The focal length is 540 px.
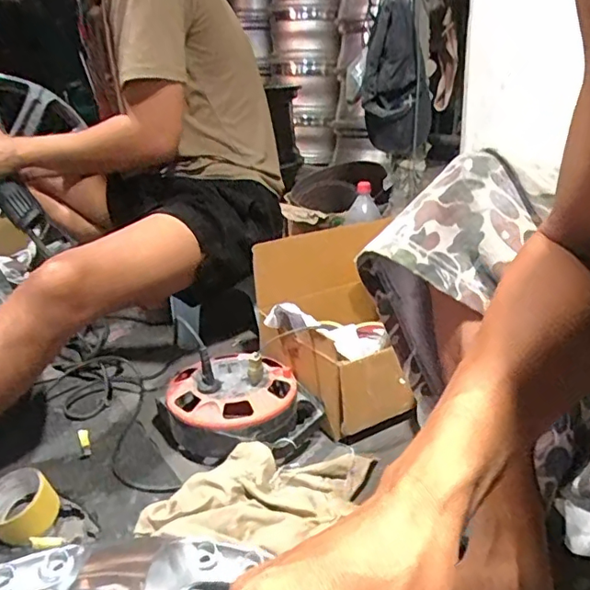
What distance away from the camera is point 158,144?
0.963m

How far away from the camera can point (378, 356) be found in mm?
817

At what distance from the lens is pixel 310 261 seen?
1025mm

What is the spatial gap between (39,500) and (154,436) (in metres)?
0.192

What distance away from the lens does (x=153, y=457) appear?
2.724 ft

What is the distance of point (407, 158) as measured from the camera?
3.595ft

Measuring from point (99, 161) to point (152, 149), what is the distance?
0.093m

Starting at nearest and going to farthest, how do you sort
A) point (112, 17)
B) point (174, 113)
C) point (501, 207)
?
point (501, 207)
point (112, 17)
point (174, 113)

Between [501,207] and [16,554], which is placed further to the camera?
[16,554]

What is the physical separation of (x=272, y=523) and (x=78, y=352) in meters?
0.654

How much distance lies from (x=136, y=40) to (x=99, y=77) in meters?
0.292

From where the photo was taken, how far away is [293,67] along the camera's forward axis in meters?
2.438

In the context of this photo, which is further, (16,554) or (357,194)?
(357,194)

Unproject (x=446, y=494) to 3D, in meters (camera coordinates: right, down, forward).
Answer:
(0.067, 0.089, 0.240)

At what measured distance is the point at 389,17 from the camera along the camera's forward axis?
983 millimetres

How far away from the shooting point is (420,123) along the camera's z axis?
41.85 inches

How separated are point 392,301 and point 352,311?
49.8cm

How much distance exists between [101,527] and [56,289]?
12.38 inches

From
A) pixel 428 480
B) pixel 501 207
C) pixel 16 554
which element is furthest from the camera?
pixel 16 554

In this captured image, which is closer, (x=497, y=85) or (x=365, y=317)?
(x=497, y=85)

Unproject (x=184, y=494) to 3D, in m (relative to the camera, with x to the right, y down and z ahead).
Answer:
(-0.141, 0.255, 0.686)

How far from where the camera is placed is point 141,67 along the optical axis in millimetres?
823

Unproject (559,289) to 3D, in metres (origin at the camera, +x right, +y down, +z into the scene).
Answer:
(0.157, -0.004, 0.320)
